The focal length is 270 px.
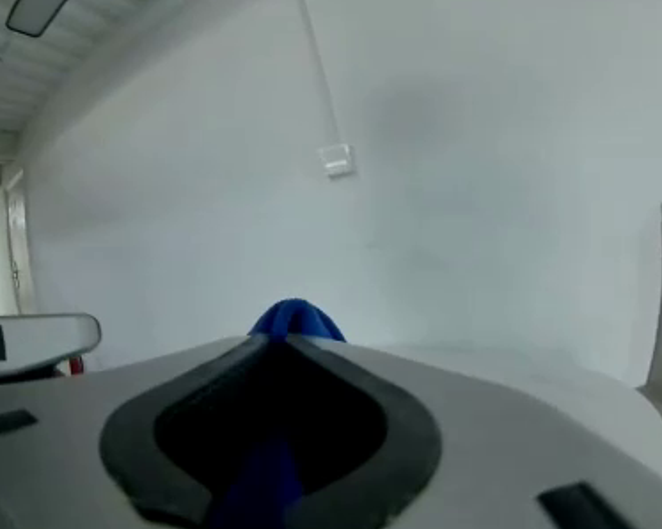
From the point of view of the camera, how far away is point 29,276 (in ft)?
5.512

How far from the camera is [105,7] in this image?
734 millimetres

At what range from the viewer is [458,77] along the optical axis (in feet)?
2.076

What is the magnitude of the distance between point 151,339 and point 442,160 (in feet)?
4.751

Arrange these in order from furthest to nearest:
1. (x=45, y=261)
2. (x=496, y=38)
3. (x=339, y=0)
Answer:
(x=45, y=261)
(x=339, y=0)
(x=496, y=38)

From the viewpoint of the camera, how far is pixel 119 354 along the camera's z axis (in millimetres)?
1289

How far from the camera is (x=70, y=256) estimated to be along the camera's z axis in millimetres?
1309

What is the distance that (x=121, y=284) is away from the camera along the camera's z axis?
1.165 metres

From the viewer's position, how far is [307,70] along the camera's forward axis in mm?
722

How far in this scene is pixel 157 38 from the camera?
2.684 ft

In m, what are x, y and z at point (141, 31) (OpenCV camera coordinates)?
(-0.972, -1.207, 0.832)

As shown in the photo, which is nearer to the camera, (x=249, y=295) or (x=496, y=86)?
(x=496, y=86)

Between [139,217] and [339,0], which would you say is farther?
[139,217]

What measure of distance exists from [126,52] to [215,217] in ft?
3.806

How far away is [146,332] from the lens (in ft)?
3.827

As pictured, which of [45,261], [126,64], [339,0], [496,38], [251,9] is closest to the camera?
[496,38]

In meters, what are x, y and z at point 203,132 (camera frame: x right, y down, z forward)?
(-0.485, -0.501, 0.861)

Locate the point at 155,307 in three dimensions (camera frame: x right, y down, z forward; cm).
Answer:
(-81.0, 24.0, 111.1)

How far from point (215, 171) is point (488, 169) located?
2.945 ft

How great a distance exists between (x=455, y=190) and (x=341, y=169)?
0.330 m

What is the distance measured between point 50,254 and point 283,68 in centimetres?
223.9

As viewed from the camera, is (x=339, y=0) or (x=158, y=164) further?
(x=158, y=164)

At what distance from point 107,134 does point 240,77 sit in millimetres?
922
